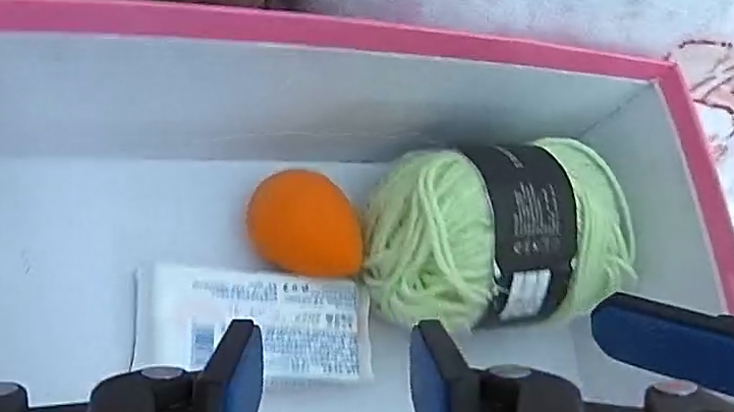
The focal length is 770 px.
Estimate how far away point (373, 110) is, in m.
0.302
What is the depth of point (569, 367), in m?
0.350
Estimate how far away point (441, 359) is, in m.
0.121
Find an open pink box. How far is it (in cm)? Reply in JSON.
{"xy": [283, 18], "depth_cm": 23.7}
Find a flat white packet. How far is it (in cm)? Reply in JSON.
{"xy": [302, 335], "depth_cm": 28.7}
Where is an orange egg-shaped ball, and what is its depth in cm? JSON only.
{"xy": [305, 224], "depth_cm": 29.2}
